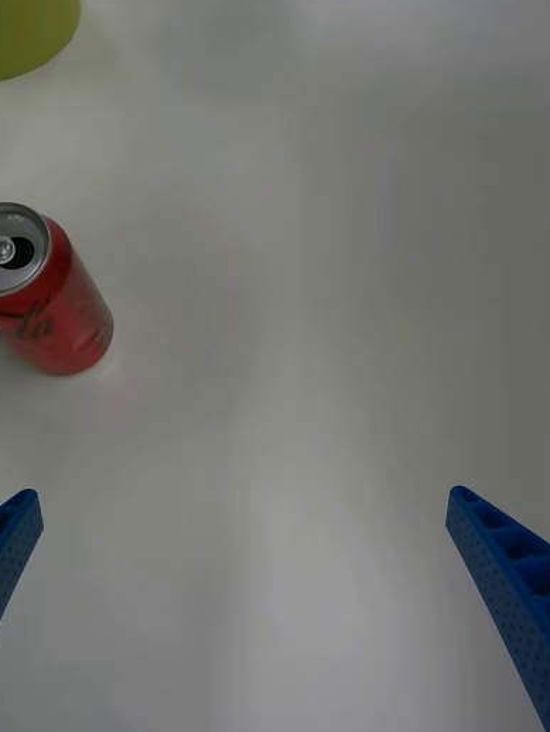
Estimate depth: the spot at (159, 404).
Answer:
37.1 cm.
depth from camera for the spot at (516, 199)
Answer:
43.6 cm.
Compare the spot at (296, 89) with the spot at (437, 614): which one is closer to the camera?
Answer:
The spot at (437, 614).
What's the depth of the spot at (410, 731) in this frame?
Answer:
31.9 cm.
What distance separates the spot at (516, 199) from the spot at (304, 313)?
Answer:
19.5 cm.
